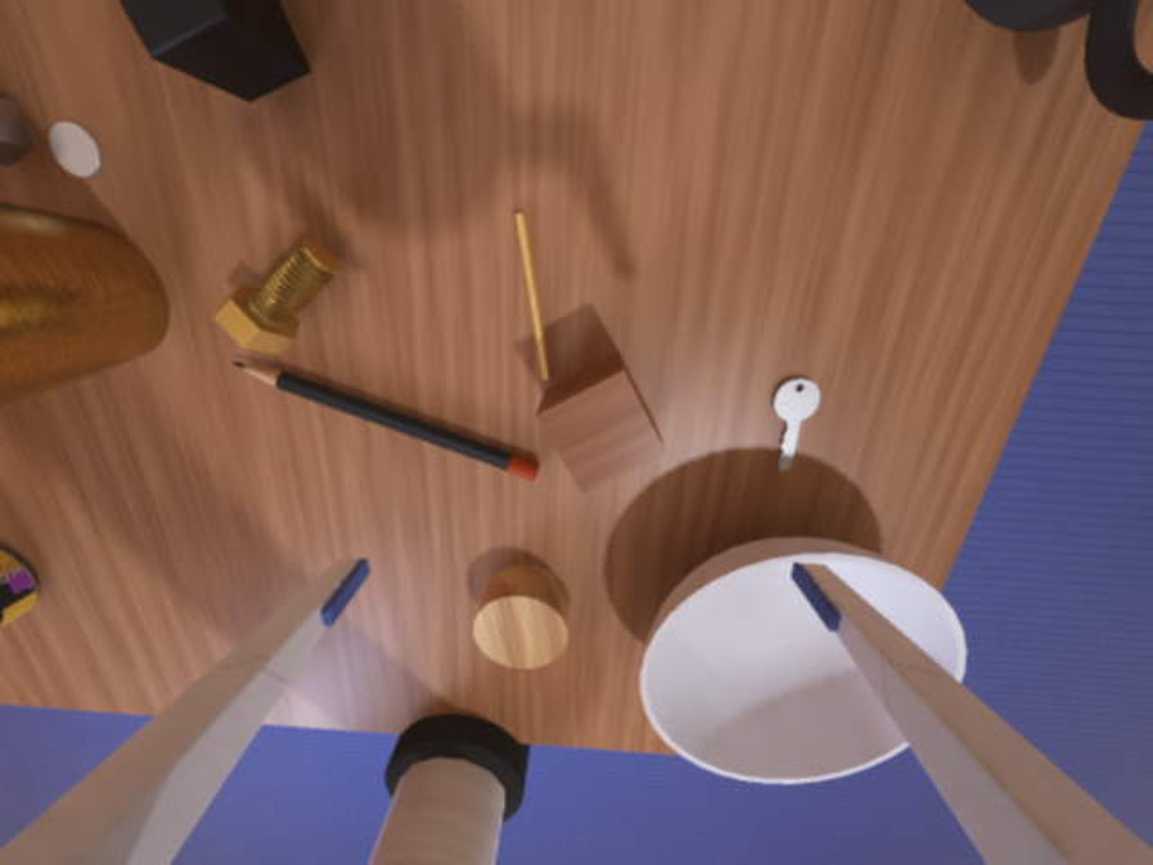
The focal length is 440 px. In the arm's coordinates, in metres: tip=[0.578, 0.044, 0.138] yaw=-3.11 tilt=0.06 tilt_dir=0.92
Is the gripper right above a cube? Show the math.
Cube: pixel (600, 424)
Going straight down, the gripper lands at: (586, 443)
Gap right in the picture ~ 0.005 m
Gap up in the picture ~ 0.008 m
Picture right, in the arm's axes = (cos(yaw), sin(yaw)) = (cos(-3.11), sin(-3.11)) = (-1.000, -0.032)
Picture up, in the arm's axes = (-sin(yaw), cos(yaw)) = (0.032, -1.000)
Move = gap right * picture right + gap up * picture up = 0.005 * (-1.000, -0.032) + 0.008 * (0.032, -1.000) = (-0.005, -0.008) m
New position = tip + move = (0.578, 0.044) + (-0.005, -0.008) = (0.573, 0.036) m
Distance to move = sqrt((-0.005)**2 + (-0.008)**2) = 0.009 m
Lined up (within 0.02 m)? 0.009 < 0.02, so yes
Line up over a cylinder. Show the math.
Cylinder: pixel (523, 617)
Going straight down, the gripper lands at: (586, 443)
Gap right in the picture ~ -0.031 m
Gap up in the picture ~ -0.101 m
Picture right, in the arm's axes = (cos(yaw), sin(yaw)) = (cos(-3.11), sin(-3.11)) = (-1.000, -0.032)
Picture up, in the arm's axes = (-sin(yaw), cos(yaw)) = (0.032, -1.000)
Move = gap right * picture right + gap up * picture up = -0.031 * (-1.000, -0.032) + (-0.101) * (0.032, -1.000) = (0.028, 0.102) m
New position = tip + move = (0.578, 0.044) + (0.028, 0.102) = (0.606, 0.146) m
Distance to move = sqrt(0.028**2 + 0.102**2) = 0.106 m
Lined up to begin with (within 0.02 m)? 0.106 >= 0.02, so no
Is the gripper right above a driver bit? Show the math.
Driver bit: pixel (532, 294)
Going straight down, the gripper lands at: (586, 443)
Gap right in the picture ~ -0.023 m
Gap up in the picture ~ 0.052 m
Picture right, in the arm's axes = (cos(yaw), sin(yaw)) = (cos(-3.11), sin(-3.11)) = (-1.000, -0.032)
Picture up, in the arm's axes = (-sin(yaw), cos(yaw)) = (0.032, -1.000)
Move = gap right * picture right + gap up * picture up = -0.023 * (-1.000, -0.032) + 0.052 * (0.032, -1.000) = (0.025, -0.051) m
New position = tip + move = (0.578, 0.044) + (0.025, -0.051) = (0.603, -0.007) m
Distance to move = sqrt(0.025**2 + (-0.051)**2) = 0.057 m
Lined up (within 0.02 m)? 0.057 >= 0.02, so no
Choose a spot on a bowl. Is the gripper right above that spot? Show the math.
Bowl: pixel (780, 664)
Going straight down, the gripper lands at: (586, 443)
Gap right in the picture ~ 0.110 m
Gap up in the picture ~ -0.146 m
Picture right, in the arm's axes = (cos(yaw), sin(yaw)) = (cos(-3.11), sin(-3.11)) = (-1.000, -0.032)
Picture up, in the arm's axes = (-sin(yaw), cos(yaw)) = (0.032, -1.000)
Move = gap right * picture right + gap up * picture up = 0.110 * (-1.000, -0.032) + (-0.146) * (0.032, -1.000) = (-0.115, 0.142) m
New position = tip + move = (0.578, 0.044) + (-0.115, 0.142) = (0.463, 0.186) m
Distance to move = sqrt((-0.115)**2 + 0.142**2) = 0.183 m
Lined up (within 0.02 m)? 0.183 >= 0.02, so no
